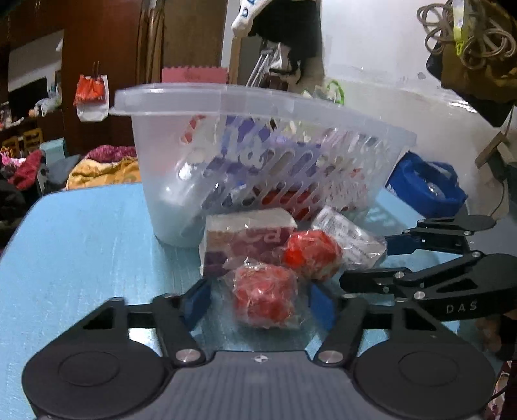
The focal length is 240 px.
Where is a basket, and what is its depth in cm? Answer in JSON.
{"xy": [168, 168], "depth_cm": 15.5}
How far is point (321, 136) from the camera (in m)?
0.171
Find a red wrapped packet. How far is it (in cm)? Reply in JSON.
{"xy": [265, 297], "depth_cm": 13.0}
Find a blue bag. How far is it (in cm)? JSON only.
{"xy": [423, 184], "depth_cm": 58.3}
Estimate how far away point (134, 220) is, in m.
0.223
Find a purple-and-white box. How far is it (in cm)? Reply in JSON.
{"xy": [246, 239], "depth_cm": 16.9}
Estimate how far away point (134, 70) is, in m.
1.609
